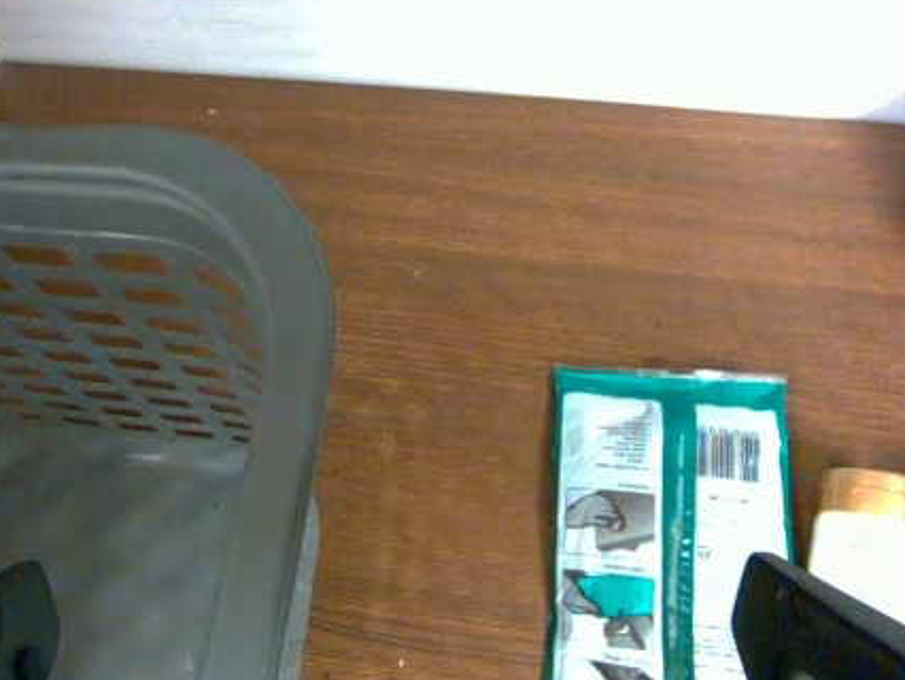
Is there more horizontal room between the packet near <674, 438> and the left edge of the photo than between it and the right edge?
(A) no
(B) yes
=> (B)
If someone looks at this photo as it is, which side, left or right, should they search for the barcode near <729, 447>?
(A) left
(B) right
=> (B)
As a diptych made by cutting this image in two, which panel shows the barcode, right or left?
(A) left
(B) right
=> (B)
